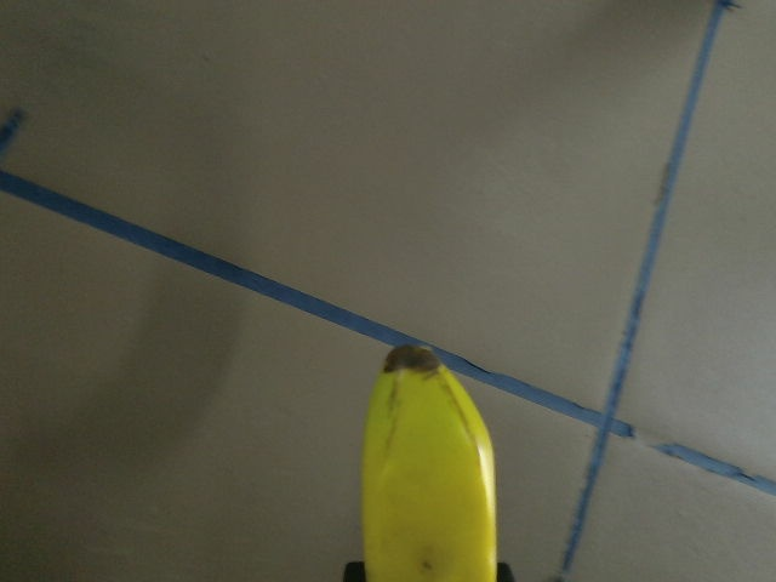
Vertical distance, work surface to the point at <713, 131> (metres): 0.00
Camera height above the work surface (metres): 0.34
